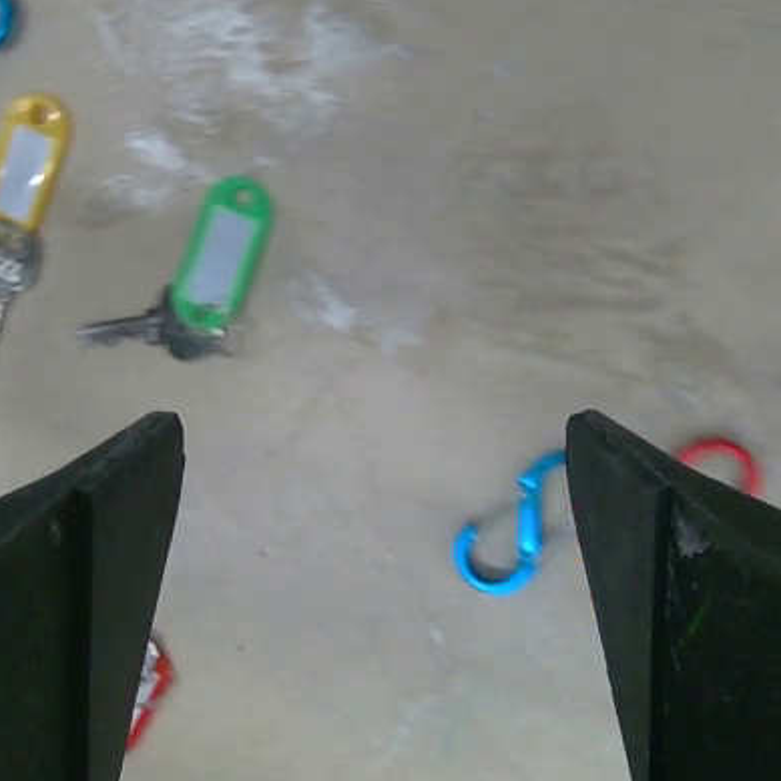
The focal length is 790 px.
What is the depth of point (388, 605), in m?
0.246
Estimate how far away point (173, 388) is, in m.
0.256
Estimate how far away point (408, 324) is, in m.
0.234
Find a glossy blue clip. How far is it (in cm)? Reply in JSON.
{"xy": [533, 478], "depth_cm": 22.7}
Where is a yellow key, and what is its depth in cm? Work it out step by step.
Position in the image: (33, 141)
Opposite edges: (5, 222), (48, 94)
Span in pixels = sqrt((48 - 5)**2 + (222 - 94)**2) = 135 px
True span ~ 4.4 cm
Depth = focal length * true span / span in pixels = 790 * 4.4 / 135 = 25.7 cm
